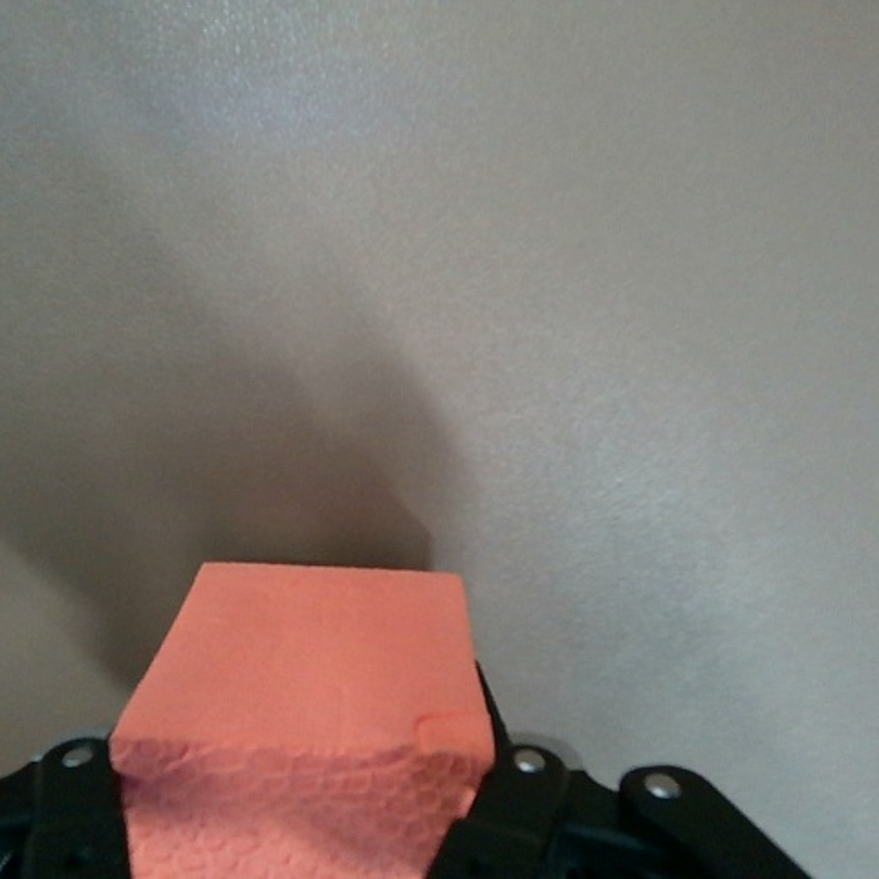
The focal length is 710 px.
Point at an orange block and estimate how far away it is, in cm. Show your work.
Position in the image: (301, 733)
Edge pixels: (119, 721), (488, 721)
Span in pixels = 488 - 119 = 369 px
True span: about 5.9 cm
Distance from the camera = focal length * true span / span in pixels = 710 * 5.9 / 369 = 11.4 cm
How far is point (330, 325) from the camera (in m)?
0.157
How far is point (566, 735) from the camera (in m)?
0.187
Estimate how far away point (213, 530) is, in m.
0.170
